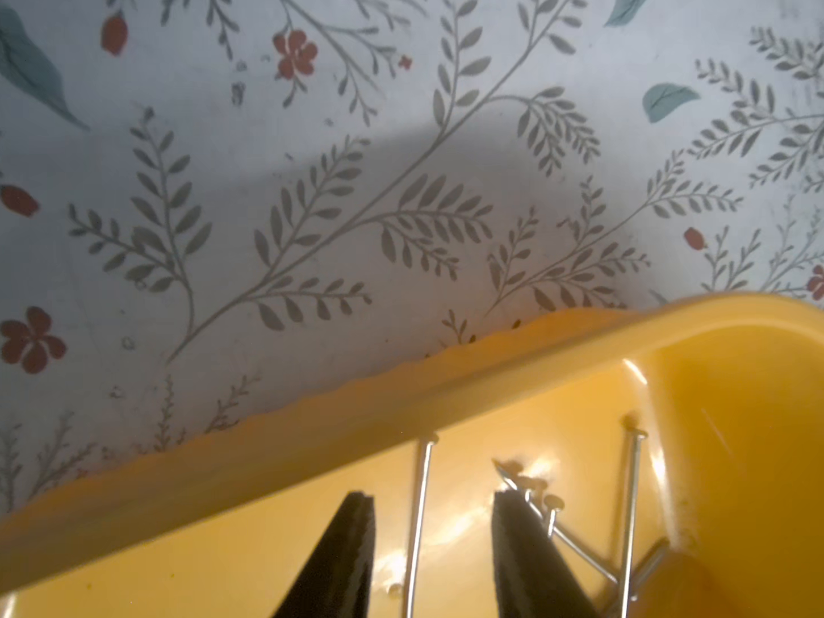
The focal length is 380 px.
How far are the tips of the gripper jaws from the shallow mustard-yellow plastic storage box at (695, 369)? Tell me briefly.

Looks like 9.1 centimeters.

